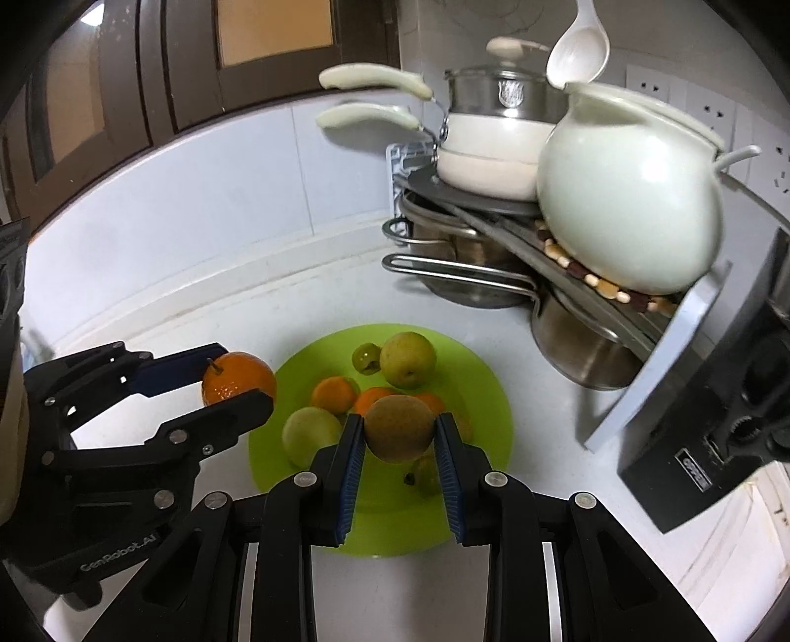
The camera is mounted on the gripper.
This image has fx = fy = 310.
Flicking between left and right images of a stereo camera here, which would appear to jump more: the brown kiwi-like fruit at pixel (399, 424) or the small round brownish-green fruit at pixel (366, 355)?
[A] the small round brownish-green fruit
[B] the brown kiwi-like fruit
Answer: B
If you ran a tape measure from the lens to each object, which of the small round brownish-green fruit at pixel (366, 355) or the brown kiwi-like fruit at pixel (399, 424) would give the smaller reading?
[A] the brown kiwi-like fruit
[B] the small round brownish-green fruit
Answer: A
